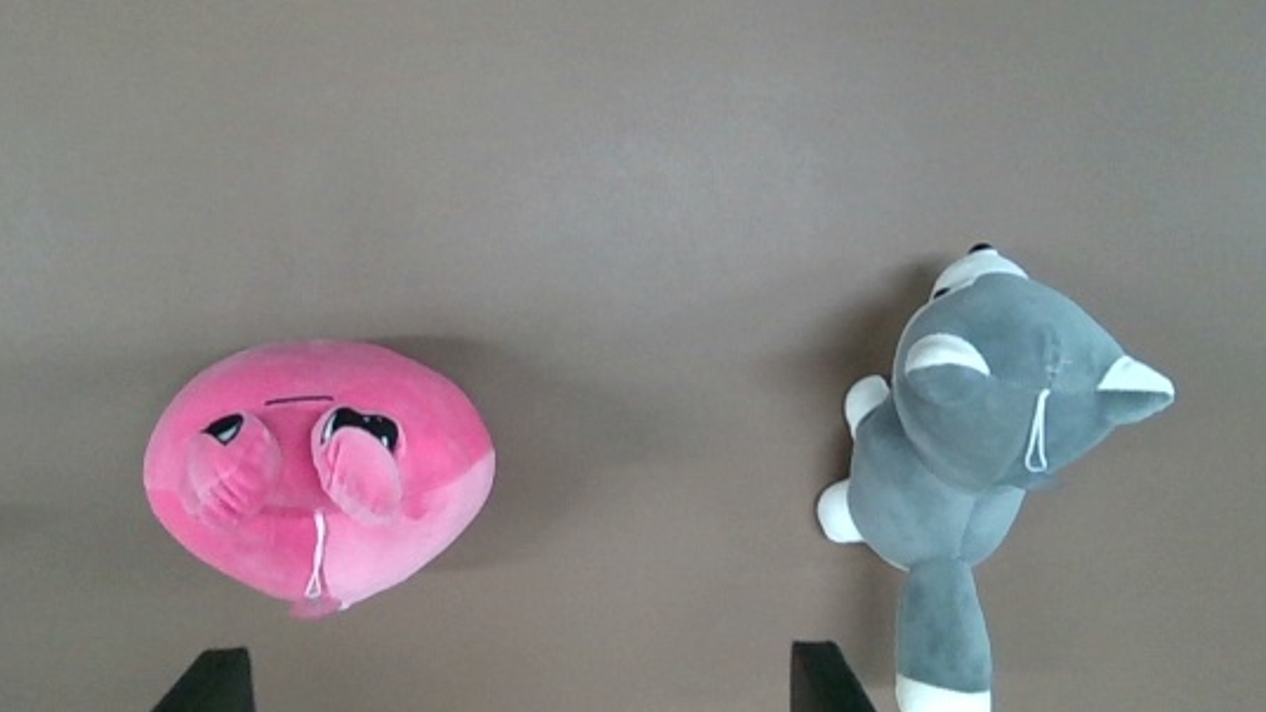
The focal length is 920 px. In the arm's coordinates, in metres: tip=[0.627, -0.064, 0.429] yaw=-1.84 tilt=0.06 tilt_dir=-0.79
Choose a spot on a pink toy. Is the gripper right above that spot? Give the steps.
Pink toy: pixel (312, 467)
Where the gripper would land: (541, 377)
Error right in the image ≈ -0.111 m
Error up in the image ≈ -0.023 m
Image right, in the arm's axes = (cos(yaw), sin(yaw)) = (cos(-1.84), sin(-1.84)) = (-0.266, -0.964)
Image up, in the arm's axes = (-sin(yaw), cos(yaw)) = (0.964, -0.266)
Move = error right × image right + error up × image up = -0.111 × (-0.266, -0.964) + (-0.023) × (0.964, -0.266) = (0.007, 0.113) m
Target = tip + move = (0.627, -0.064) + (0.007, 0.113) = (0.634, 0.049) m
Length of the move = √(0.007² + 0.113²) = 0.113 m
Lined up (within 0.02 m)? 0.113 ≥ 0.02, so no
